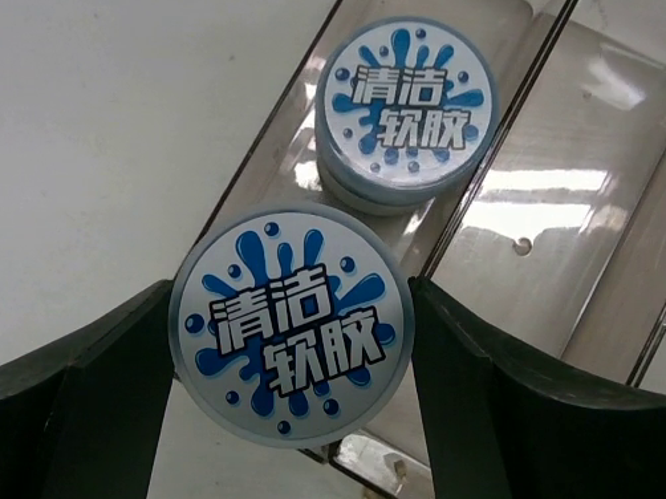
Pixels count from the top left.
<question>Which 3D move takes the round blue cleaning-gel jar at <406, 92> to the round blue-and-white jar at <291, 309>, stated as camera left/right, up/down and forward/back distances?
[A] right: 3.8 cm; down: 6.7 cm; back: 5.1 cm
[B] left: 3.8 cm; up: 6.7 cm; back: 5.1 cm
[C] right: 3.8 cm; up: 6.7 cm; back: 5.1 cm
[D] left: 3.8 cm; down: 6.7 cm; back: 5.1 cm</question>
<answer>[D]</answer>
<question>Can you confirm whether the round blue cleaning-gel jar at <406, 92> is wider than 3 cm?
[A] Yes
[B] No</question>
<answer>[A]</answer>
